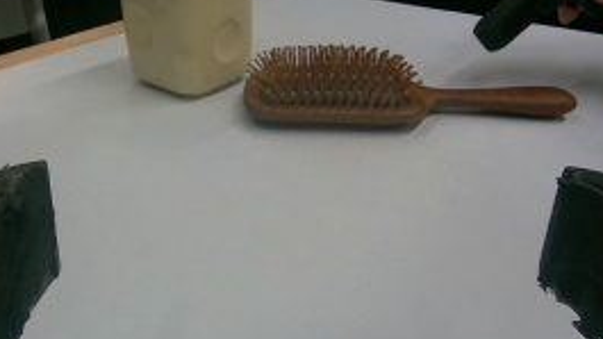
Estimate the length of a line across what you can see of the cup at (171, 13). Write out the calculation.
Actual span: about 9.8 cm
Opposite edges: (124, 13), (251, 13)
Apparent span = 251 - 124 = 127 px
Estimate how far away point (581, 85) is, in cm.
41.8
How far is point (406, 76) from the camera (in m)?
0.353
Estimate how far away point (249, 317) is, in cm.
20.6
